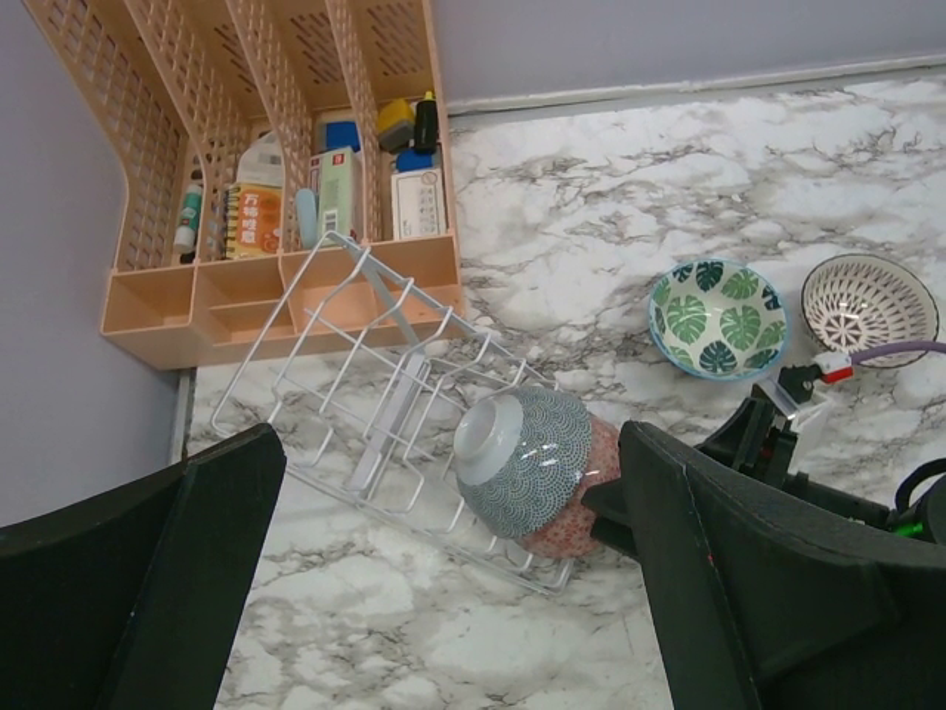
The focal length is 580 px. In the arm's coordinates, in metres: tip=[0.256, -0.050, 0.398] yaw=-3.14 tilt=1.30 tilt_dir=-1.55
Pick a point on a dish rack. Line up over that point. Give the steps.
Dish rack: at (365, 414)
Where the gripper would land: (500, 568)
Offset right in the picture ≈ -0.127 m
Offset up in the picture ≈ 0.142 m
Picture right, in the arm's axes = (cos(yaw), sin(yaw)) = (cos(-3.14), sin(-3.14)) = (-1.000, -0.002)
Picture up, in the arm's axes = (-sin(yaw), cos(yaw)) = (0.002, -1.000)
Move = offset right × picture right + offset up × picture up = -0.127 × (-1.000, -0.002) + 0.142 × (0.002, -1.000) = (0.127, -0.142) m
Target = tip + move = (0.256, -0.050) + (0.127, -0.142) = (0.383, -0.192) m
Length of the move = √(0.127² + (-0.142)²) = 0.191 m
Lined up to begin with (within 0.02 m)? 0.191 ≥ 0.02, so no
